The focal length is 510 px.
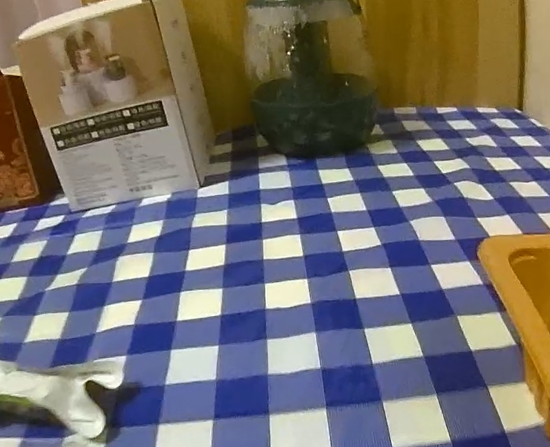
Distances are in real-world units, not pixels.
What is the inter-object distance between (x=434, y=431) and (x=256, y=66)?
36.5 centimetres

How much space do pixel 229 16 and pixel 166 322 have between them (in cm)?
37.1

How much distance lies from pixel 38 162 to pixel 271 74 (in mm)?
252

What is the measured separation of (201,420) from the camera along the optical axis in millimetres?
233

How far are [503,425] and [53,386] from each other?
22.4cm

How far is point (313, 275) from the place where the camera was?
32.9 centimetres

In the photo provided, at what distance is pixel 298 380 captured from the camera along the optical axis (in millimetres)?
250

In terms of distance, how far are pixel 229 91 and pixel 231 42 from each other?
57mm

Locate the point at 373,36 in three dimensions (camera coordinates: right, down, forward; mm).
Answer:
(114, -218, 563)

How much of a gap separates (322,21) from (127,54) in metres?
0.170

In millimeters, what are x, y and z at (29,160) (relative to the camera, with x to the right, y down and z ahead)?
(-244, -74, 484)

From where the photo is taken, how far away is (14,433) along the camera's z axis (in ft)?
0.773

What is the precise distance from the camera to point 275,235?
1.249ft

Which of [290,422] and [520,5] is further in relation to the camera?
[520,5]

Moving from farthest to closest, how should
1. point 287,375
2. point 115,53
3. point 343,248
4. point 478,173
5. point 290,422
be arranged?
1. point 478,173
2. point 115,53
3. point 343,248
4. point 287,375
5. point 290,422

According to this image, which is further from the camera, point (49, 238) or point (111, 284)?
point (49, 238)

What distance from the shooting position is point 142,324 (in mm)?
307

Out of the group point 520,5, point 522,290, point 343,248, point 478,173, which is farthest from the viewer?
point 520,5

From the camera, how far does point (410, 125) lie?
56.3 cm

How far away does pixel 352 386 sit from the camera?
0.242 metres

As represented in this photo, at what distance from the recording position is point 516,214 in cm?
37.4

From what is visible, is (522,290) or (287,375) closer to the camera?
(522,290)

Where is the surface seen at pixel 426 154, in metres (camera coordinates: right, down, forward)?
(0.146, -0.071, 0.489)
